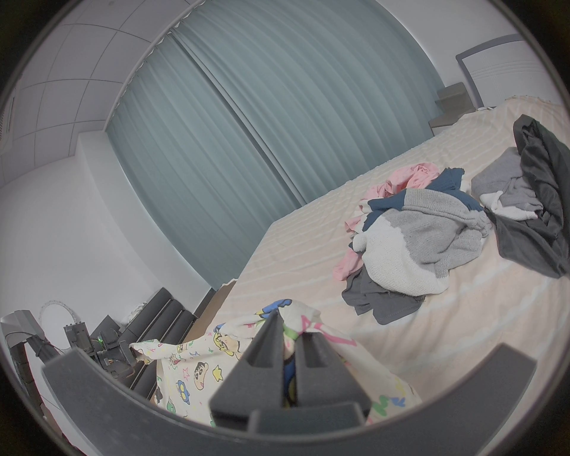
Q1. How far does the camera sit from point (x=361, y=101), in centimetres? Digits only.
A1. 87.6

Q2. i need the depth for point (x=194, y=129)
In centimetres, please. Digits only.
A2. 111.8

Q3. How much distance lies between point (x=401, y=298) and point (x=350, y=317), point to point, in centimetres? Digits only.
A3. 9.5

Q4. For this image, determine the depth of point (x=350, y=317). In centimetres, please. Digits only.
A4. 24.2

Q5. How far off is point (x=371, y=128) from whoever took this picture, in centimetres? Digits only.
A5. 95.0

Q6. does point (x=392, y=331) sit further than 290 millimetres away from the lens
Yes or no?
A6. no

